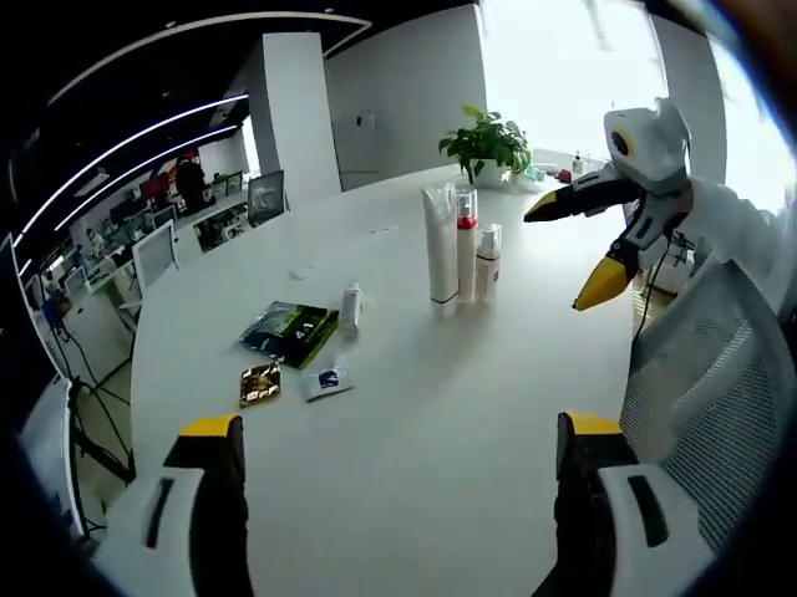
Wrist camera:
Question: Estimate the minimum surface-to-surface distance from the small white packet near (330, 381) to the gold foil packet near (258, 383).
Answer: approximately 0.030 m

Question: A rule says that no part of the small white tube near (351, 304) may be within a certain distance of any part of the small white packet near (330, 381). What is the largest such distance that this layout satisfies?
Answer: approximately 0.051 m

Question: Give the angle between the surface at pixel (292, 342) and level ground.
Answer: approximately 2 deg

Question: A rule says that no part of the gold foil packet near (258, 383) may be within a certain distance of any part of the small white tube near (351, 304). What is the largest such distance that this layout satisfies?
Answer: approximately 0.095 m

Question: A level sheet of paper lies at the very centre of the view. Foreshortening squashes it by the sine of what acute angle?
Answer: approximately 36 deg

